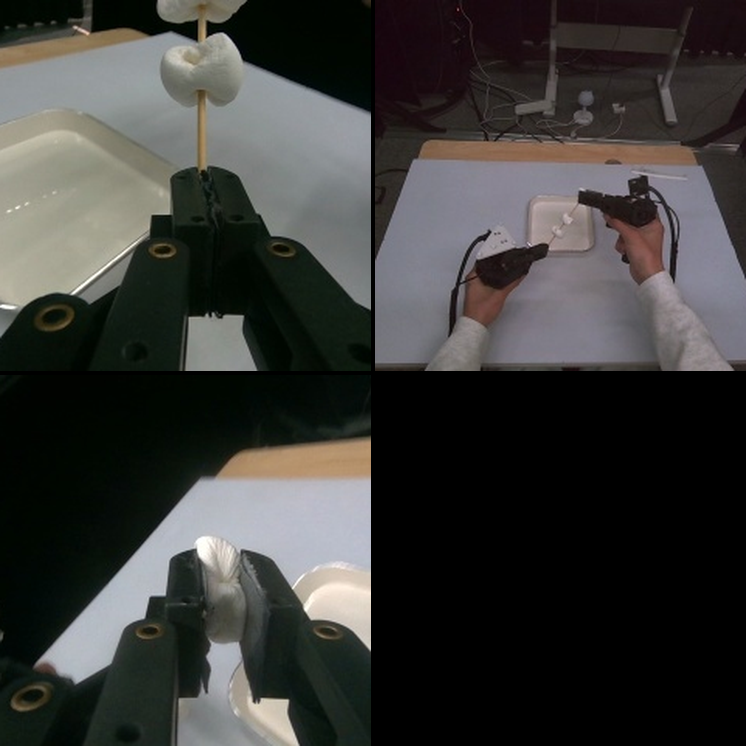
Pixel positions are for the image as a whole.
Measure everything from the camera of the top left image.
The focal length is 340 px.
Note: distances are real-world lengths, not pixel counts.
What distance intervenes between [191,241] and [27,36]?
2.263 m

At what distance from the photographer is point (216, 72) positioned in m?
0.136

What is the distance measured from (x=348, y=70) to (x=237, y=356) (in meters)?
0.743

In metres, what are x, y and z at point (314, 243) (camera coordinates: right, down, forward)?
(0.095, 0.043, 0.251)

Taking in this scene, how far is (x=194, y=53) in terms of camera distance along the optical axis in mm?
141

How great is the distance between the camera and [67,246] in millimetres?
201

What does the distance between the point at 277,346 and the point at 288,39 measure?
865mm

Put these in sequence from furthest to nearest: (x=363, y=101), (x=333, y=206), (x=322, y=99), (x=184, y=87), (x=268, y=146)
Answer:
(x=363, y=101)
(x=322, y=99)
(x=268, y=146)
(x=333, y=206)
(x=184, y=87)

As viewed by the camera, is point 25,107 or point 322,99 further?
point 322,99

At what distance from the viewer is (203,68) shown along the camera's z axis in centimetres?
13.6

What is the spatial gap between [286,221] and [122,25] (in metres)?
1.178

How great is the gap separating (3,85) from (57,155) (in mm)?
132

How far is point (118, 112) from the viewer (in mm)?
337

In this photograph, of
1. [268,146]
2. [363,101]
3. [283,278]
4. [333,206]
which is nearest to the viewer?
[283,278]

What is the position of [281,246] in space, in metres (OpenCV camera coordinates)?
(0.021, 0.014, 0.076)

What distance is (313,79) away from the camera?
2.630ft

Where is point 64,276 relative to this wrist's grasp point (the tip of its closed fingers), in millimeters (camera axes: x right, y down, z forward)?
(-73, 43, 72)

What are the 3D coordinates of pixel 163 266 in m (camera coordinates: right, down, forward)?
(-0.005, 0.016, 0.067)

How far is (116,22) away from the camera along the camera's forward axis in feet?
4.070

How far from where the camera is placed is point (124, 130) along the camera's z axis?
1.033 ft

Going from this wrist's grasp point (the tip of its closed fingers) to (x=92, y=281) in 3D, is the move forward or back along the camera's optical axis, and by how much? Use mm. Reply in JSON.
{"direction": "forward", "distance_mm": 66}

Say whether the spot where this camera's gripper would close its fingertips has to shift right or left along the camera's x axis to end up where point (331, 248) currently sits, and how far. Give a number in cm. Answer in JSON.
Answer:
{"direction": "right", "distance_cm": 10.3}

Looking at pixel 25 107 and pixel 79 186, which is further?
pixel 25 107

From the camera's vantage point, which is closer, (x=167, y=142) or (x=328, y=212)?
(x=328, y=212)

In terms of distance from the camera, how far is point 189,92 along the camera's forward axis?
144 mm

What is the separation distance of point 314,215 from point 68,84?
28.2 cm

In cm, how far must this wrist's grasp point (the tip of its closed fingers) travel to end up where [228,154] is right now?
21.3
